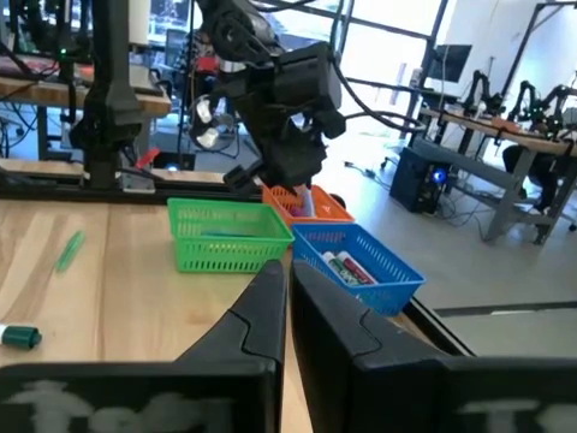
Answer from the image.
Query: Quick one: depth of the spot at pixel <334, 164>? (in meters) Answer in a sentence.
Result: The estimated depth of the spot at pixel <334, 164> from the camera is 4.485 m.
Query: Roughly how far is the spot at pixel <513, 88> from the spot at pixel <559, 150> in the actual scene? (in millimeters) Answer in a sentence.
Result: As the crow flies, the spot at pixel <513, 88> to the spot at pixel <559, 150> is 1177 mm.
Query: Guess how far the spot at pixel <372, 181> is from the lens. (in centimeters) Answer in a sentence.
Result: In camera coordinates, the spot at pixel <372, 181> has a depth of 411.1 cm.
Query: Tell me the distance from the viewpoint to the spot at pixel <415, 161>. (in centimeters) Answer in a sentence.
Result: Looking through the camera, the spot at pixel <415, 161> is about 345.3 cm away.
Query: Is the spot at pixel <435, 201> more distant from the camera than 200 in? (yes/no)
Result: No
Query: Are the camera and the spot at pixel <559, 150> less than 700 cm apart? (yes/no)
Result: Yes
